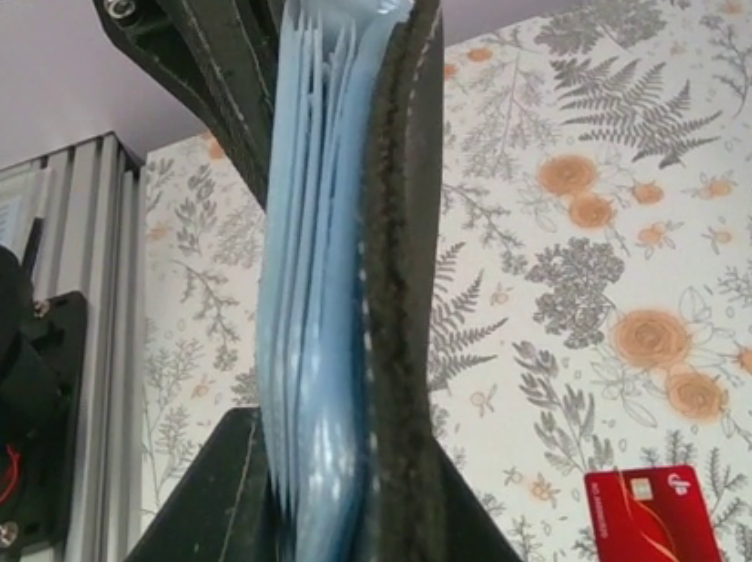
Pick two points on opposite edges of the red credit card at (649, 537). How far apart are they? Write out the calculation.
Actual size ≈ 5.5 cm
Edge pixels: (595, 547), (712, 527)
Size in pixels = √((712 − 595)² + (547 − 527)²) = 119 px
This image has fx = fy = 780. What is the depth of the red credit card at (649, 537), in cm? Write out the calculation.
Distance = focal length × actual size ÷ size in pixels = 780 × 5.5 ÷ 119 = 36.1 cm
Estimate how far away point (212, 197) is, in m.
0.66
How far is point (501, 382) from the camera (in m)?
0.46
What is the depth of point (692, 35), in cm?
62.9
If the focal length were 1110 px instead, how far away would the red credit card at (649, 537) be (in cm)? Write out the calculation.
Distance = focal length × actual size ÷ size in pixels = 1110 × 5.5 ÷ 119 = 51.3 cm
